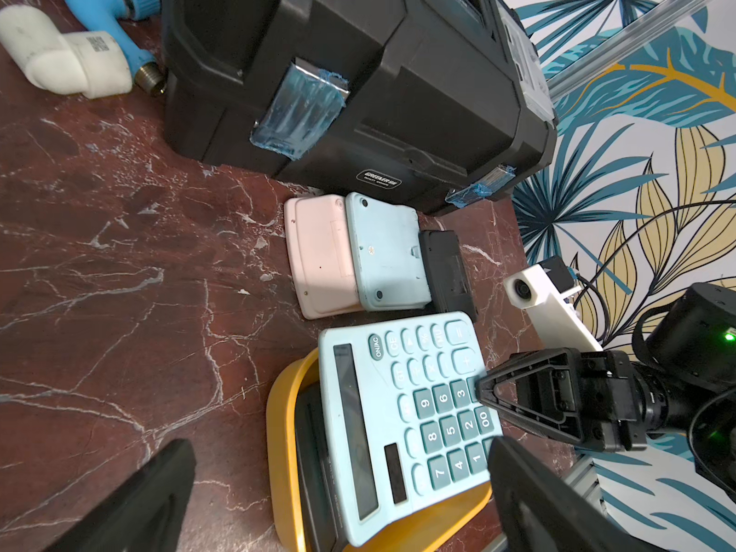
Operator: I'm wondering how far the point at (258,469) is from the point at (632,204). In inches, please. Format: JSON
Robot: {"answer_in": 30.5}
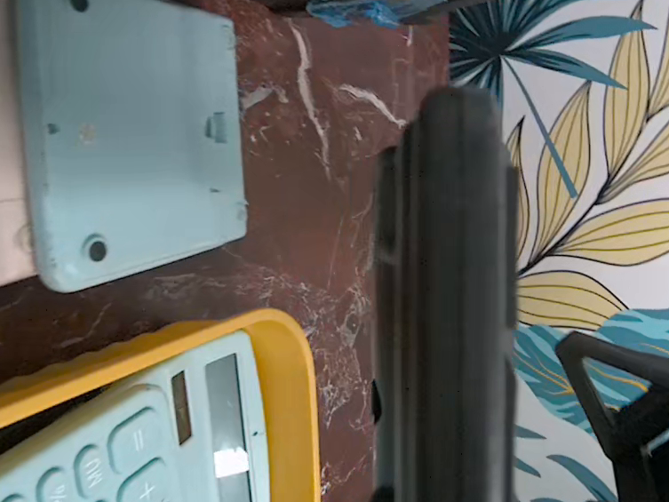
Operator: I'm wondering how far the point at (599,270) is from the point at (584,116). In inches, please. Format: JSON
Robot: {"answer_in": 7.0}
